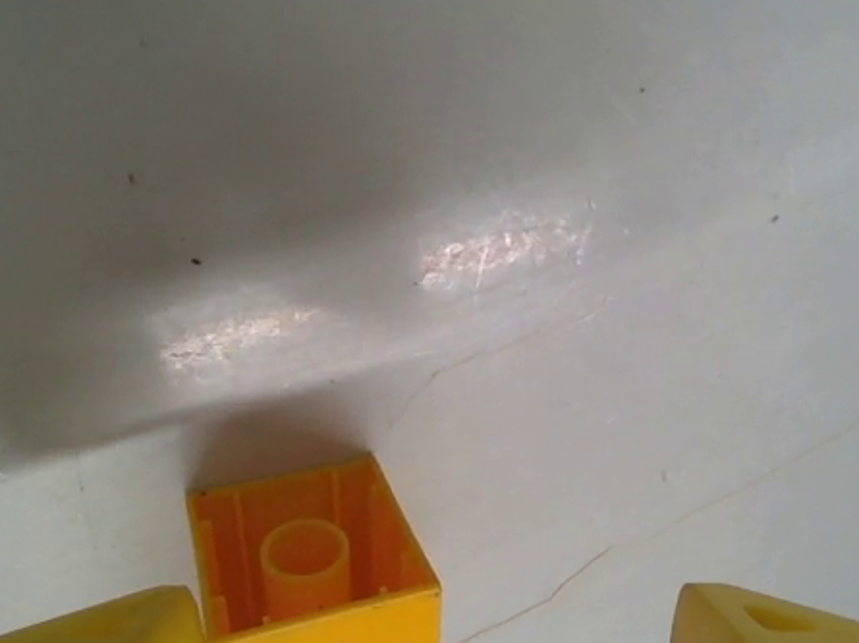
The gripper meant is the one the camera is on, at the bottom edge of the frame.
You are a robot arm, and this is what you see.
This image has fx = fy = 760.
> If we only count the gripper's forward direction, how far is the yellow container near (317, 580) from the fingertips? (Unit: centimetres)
1.1 cm
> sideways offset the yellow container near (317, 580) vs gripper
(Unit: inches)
0.6 in left
